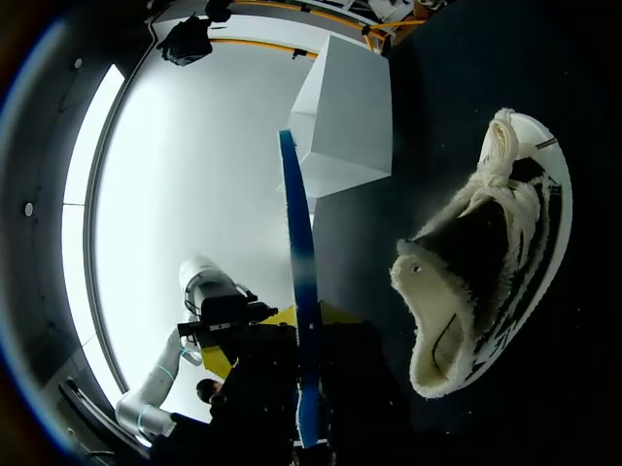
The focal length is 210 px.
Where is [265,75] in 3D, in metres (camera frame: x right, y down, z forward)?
(-0.389, -1.299, 1.315)

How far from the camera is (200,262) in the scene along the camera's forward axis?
350mm

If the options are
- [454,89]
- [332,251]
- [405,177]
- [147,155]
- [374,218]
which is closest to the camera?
[454,89]

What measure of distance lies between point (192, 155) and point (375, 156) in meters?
1.43

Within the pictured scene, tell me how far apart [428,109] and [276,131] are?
1.39m

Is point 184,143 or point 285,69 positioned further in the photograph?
point 285,69

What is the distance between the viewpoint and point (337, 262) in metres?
0.47

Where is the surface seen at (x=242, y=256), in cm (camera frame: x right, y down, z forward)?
(-50.8, 18.7, 142.5)

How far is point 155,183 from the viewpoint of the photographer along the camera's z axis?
1.17m

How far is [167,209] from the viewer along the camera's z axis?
4.010 feet

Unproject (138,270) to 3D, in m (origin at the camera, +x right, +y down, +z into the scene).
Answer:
(-1.330, 0.302, 1.128)

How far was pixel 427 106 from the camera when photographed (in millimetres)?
227

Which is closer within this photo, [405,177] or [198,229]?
[405,177]

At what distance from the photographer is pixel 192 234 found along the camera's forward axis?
4.254 feet

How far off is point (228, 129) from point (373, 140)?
4.530ft

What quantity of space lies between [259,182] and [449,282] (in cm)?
145.9

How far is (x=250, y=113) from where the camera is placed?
52.54 inches

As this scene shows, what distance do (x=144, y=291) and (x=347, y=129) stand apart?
170.4cm

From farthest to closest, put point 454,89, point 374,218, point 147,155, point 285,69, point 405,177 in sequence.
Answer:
point 285,69 > point 147,155 > point 374,218 > point 405,177 > point 454,89

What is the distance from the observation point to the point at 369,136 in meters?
0.30

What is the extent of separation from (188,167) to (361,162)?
1412 millimetres

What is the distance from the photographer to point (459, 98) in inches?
6.60

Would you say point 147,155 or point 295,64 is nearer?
point 147,155
